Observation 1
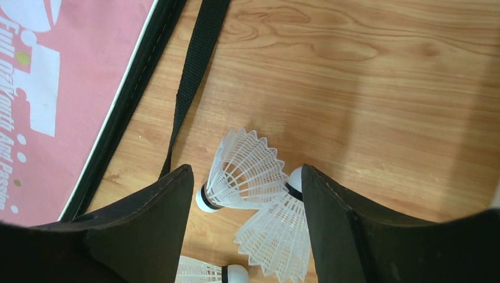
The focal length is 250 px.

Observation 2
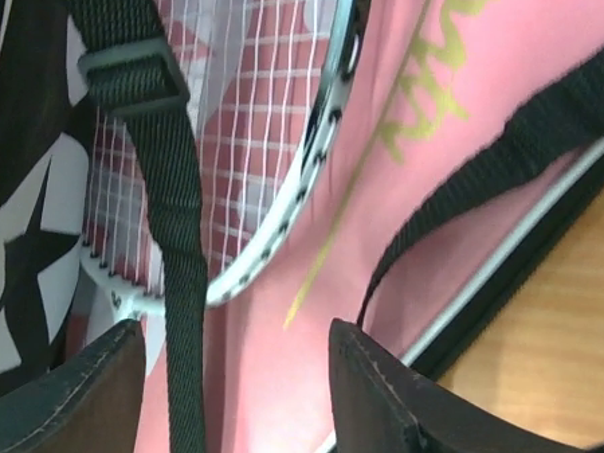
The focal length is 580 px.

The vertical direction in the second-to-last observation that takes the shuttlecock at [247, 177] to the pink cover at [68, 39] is up.
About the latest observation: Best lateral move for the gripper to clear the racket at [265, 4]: left.
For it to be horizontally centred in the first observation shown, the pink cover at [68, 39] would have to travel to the right.
